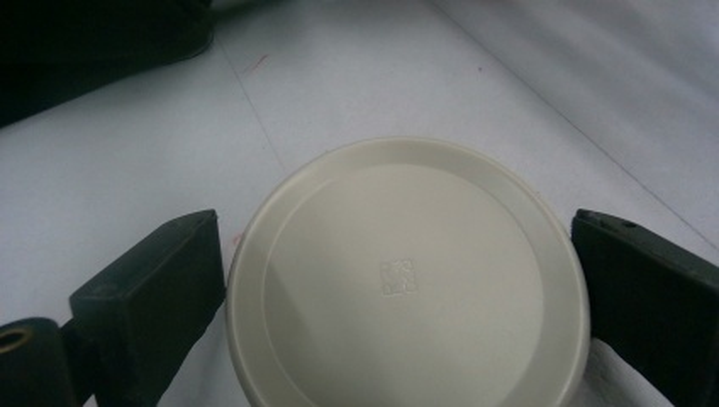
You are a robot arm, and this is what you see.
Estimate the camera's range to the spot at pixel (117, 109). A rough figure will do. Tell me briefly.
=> Maybe 15cm.
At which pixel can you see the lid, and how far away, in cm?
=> (407, 280), 8cm
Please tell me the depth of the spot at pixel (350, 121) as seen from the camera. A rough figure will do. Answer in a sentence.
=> The camera is 14cm from the spot at pixel (350, 121).
